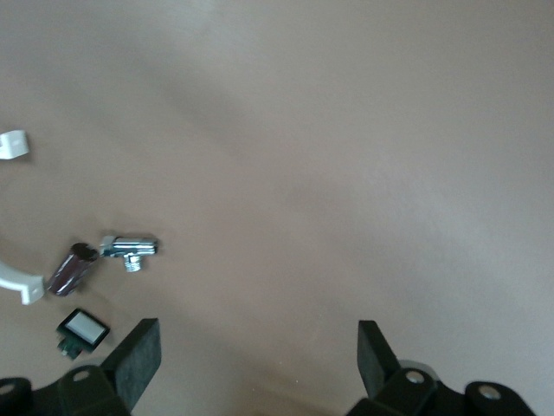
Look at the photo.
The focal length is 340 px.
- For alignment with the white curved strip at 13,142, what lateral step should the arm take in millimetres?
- 267 mm left
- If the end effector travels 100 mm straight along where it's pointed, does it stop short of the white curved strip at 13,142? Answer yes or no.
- Yes
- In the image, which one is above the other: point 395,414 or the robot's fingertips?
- The robot's fingertips
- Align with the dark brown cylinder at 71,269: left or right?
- Left
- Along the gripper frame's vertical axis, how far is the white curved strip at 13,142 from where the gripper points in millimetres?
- 118 mm up
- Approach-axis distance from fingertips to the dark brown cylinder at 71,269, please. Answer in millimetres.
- 208 mm
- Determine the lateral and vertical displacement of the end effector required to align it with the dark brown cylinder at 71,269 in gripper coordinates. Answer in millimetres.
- 224 mm left, 21 mm down
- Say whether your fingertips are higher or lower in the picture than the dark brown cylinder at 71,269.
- Lower
